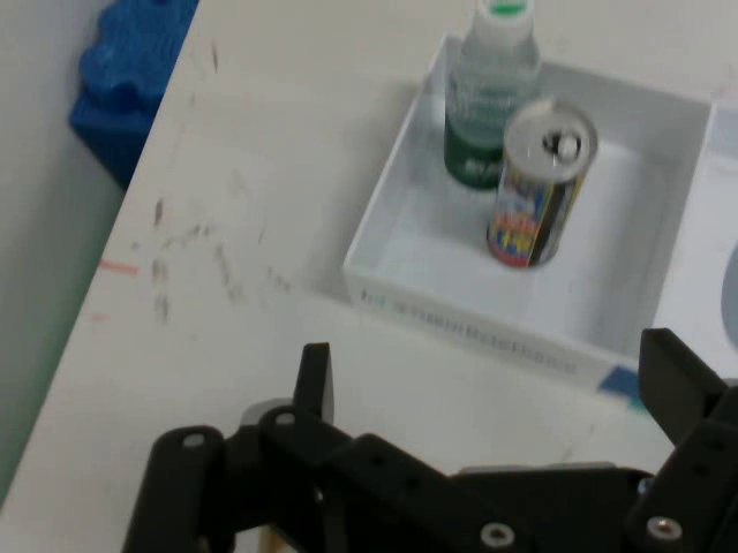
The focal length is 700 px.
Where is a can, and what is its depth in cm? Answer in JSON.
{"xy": [549, 135], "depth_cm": 39.9}
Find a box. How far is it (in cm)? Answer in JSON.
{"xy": [567, 317], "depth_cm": 48.1}
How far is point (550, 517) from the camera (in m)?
0.11
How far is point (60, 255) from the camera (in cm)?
69.2
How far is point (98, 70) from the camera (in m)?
0.68
